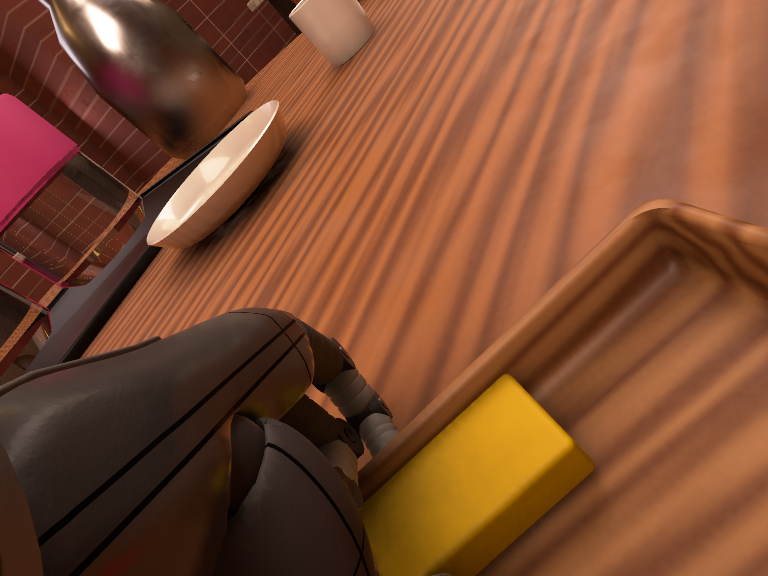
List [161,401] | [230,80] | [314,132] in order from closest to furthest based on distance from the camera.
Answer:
[161,401] < [314,132] < [230,80]

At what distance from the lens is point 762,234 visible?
10.3cm

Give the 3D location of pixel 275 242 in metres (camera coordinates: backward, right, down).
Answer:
(-0.391, -0.089, -0.038)

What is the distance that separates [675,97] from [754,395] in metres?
0.13

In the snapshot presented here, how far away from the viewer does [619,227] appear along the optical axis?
5.10 inches

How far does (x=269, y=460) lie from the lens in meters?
0.07

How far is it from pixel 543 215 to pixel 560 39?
0.15 meters

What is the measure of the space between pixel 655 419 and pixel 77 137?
363.3cm

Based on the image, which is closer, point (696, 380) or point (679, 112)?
point (696, 380)

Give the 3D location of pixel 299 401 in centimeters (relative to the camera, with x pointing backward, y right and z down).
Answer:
(-13.3, -2.4, 3.2)

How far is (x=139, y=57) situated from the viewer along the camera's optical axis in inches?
38.18

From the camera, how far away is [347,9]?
603mm

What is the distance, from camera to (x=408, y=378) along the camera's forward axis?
0.19 m

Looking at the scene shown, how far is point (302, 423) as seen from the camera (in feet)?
0.43

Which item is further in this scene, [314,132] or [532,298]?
[314,132]

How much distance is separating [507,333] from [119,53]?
111.8cm

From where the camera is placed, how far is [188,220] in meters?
0.46

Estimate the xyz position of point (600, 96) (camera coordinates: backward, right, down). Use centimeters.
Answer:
(-22.0, 10.1, -8.9)

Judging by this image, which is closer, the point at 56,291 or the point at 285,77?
the point at 285,77

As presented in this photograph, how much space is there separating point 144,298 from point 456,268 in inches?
19.22

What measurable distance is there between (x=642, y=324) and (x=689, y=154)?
0.242 feet

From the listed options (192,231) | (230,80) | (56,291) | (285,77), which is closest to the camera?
(192,231)

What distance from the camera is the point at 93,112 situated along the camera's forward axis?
107.78 inches
